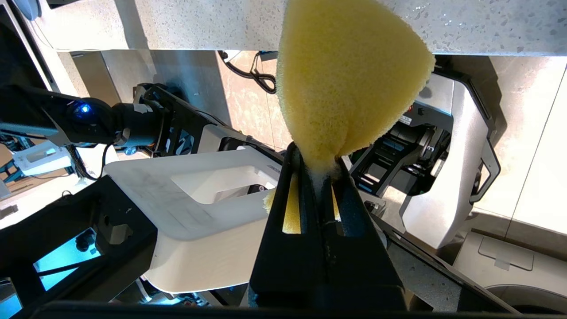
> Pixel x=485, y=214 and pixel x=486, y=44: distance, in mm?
I get 1417 millimeters.
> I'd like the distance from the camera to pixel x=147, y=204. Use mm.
That's 265 millimeters.
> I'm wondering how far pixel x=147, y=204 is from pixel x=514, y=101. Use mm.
Best guess: 1348 millimeters.
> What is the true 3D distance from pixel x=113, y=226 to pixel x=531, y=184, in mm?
Around 1492 millimeters, point to point.
